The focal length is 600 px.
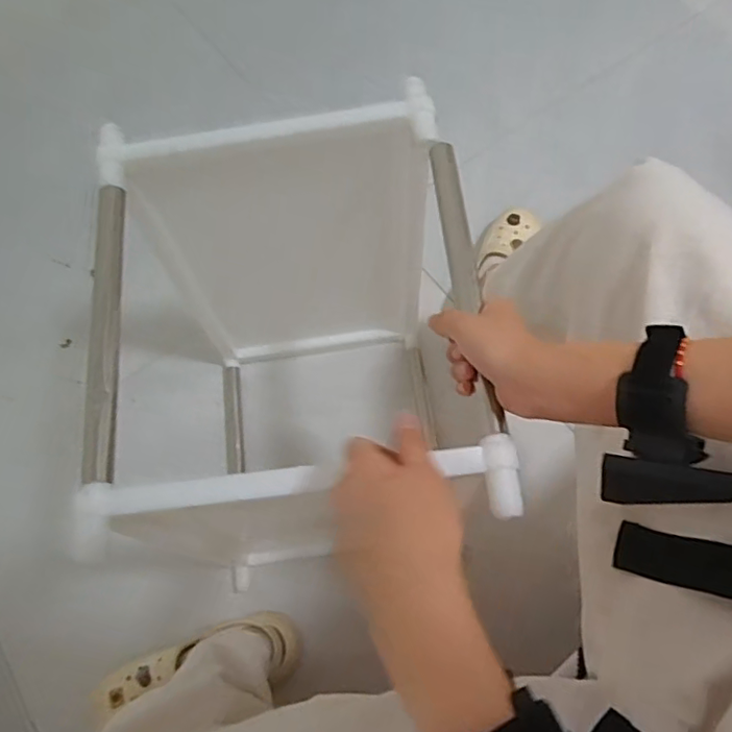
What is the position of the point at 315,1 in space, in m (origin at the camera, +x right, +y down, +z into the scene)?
(-0.110, -0.794, 1.304)

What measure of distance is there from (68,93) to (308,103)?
557 millimetres

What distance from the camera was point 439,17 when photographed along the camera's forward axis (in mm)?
1318

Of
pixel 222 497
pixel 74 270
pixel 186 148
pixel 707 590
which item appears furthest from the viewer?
pixel 74 270

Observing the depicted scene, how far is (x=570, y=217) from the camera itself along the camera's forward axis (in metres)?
0.550

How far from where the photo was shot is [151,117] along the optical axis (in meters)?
1.485

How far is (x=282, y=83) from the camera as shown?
1.372m

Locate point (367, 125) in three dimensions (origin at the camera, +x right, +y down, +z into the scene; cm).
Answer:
(0.1, -20.9, 52.2)

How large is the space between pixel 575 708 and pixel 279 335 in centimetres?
63.5

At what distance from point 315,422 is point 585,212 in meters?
0.487

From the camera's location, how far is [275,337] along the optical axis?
0.881 m

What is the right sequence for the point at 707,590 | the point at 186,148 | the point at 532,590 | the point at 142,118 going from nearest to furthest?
the point at 707,590 < the point at 186,148 < the point at 532,590 < the point at 142,118

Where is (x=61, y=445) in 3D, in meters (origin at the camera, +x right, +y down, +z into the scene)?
(-0.474, 0.124, 0.930)

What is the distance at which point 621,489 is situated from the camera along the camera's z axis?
356 mm

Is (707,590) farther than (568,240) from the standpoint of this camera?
No

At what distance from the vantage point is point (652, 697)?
320 millimetres

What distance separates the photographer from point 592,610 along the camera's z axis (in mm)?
389

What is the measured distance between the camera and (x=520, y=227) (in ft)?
3.031

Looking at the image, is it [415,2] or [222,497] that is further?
[415,2]

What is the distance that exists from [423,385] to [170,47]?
3.597 ft

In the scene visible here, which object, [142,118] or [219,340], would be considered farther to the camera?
[142,118]

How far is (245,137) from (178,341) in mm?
488

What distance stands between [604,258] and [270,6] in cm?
116.3
